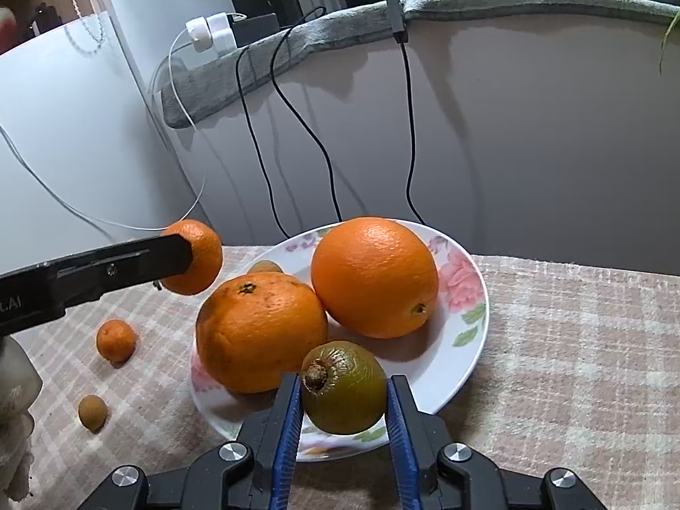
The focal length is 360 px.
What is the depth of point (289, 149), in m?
0.46
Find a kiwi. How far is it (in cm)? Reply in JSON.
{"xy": [345, 395], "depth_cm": 10.7}
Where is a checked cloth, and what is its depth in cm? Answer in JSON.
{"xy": [599, 392], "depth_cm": 14.3}
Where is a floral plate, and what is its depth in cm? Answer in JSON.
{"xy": [477, 299], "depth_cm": 17.6}
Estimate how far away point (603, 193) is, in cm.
30.7
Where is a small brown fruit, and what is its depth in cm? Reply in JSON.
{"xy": [93, 412], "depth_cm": 21.6}
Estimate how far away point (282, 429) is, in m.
0.09
